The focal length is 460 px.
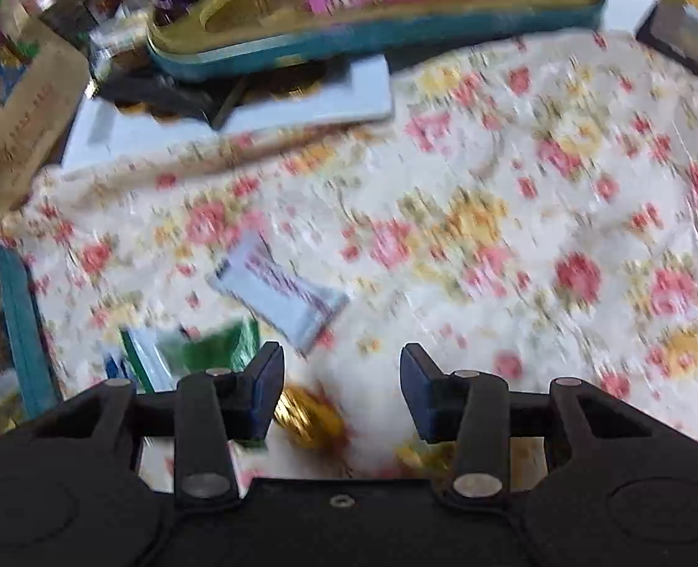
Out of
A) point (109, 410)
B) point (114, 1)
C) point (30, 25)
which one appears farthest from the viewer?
point (114, 1)

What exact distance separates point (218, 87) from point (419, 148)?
0.400 feet

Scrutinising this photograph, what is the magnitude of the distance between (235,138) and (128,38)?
11.7 centimetres

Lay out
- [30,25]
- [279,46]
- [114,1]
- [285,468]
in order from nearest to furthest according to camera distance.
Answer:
[285,468]
[279,46]
[30,25]
[114,1]

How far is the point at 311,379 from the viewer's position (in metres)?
0.21

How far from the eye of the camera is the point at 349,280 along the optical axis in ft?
0.73

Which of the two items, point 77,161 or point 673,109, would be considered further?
point 77,161

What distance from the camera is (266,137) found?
0.24 m

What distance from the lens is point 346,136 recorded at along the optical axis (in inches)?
9.73

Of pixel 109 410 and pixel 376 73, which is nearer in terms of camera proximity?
pixel 109 410

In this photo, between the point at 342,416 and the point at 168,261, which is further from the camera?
the point at 168,261

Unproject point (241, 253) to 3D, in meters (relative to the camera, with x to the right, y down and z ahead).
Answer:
(-0.055, -0.015, 0.231)

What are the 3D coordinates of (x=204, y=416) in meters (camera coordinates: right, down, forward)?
(-0.025, 0.024, 0.076)

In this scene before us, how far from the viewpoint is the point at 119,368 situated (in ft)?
0.69

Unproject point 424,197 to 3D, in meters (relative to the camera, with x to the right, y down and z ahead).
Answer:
(0.038, -0.043, 0.229)

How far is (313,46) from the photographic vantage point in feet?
0.75

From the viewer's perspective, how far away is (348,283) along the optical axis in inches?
8.77

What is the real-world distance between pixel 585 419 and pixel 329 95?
8.82 inches

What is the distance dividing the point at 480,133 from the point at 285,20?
0.12m

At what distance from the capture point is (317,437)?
0.655ft

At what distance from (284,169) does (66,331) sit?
6.57 inches

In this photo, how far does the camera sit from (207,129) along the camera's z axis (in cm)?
24.9

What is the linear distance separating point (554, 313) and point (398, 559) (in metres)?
0.17
